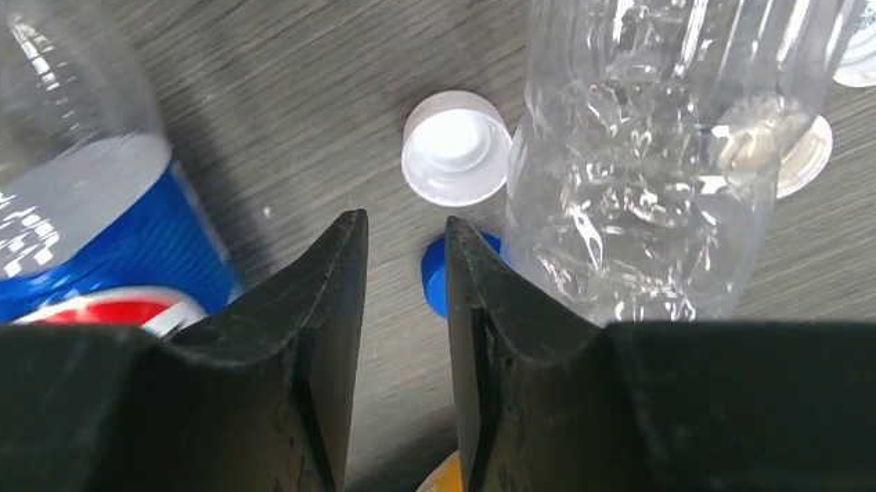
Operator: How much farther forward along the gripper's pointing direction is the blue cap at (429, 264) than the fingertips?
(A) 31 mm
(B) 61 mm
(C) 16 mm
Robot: (C) 16 mm
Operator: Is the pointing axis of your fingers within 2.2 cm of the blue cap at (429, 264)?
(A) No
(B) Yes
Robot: (A) No
